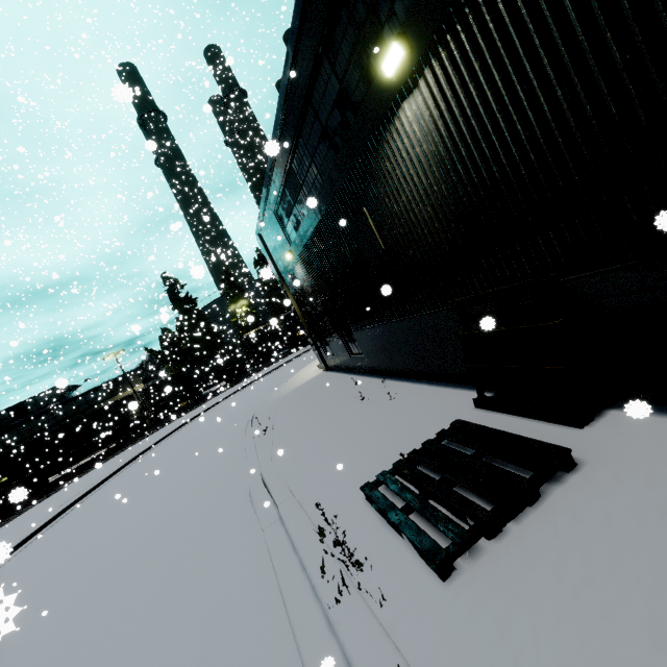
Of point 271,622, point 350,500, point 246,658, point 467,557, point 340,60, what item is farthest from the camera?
point 340,60

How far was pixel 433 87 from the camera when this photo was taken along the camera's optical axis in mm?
4531

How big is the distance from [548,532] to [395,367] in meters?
6.87

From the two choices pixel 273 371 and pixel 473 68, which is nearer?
pixel 473 68

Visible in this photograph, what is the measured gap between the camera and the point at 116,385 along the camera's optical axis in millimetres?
44250

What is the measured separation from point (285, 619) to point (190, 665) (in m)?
1.25

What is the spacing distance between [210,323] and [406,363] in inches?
2180

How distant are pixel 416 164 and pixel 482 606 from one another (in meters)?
5.68

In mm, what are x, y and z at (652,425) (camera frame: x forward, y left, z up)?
(3650, -3496, -1010)

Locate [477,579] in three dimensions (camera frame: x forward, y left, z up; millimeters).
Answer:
(2945, -1275, -2177)

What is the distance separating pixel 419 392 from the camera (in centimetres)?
804

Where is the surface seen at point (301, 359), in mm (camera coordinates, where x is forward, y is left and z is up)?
(33062, 3151, -2531)

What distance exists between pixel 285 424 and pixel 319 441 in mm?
3317

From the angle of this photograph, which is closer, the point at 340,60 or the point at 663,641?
the point at 663,641

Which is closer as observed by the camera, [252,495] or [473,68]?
[473,68]

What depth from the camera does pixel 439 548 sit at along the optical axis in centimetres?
321

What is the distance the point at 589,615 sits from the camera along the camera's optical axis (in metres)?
2.32

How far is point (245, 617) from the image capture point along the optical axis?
4.21 meters

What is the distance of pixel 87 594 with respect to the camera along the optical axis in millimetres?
6934

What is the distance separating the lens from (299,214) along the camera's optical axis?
11.3 meters

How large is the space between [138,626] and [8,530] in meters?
19.4

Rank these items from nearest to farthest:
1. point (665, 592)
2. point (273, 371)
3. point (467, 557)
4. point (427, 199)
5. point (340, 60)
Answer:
1. point (665, 592)
2. point (467, 557)
3. point (427, 199)
4. point (340, 60)
5. point (273, 371)

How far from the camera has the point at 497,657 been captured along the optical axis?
7.69ft
